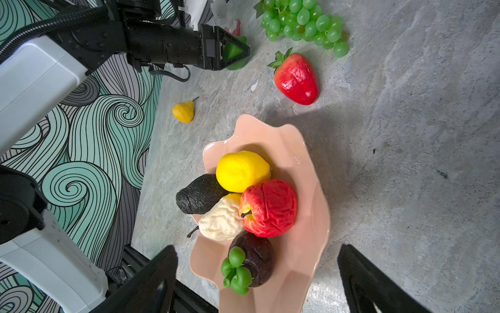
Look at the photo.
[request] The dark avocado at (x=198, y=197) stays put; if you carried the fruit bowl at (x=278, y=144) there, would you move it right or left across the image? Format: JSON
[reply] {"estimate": "left"}
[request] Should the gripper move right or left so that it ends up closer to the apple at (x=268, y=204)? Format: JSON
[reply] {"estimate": "right"}
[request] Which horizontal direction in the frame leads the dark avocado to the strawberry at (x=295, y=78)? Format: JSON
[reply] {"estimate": "right"}
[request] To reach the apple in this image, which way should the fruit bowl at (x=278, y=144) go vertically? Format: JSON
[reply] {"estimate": "down"}
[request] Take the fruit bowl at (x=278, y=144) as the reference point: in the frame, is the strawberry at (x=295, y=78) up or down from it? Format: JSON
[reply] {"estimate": "up"}
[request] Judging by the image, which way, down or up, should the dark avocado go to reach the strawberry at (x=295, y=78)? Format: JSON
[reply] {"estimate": "up"}
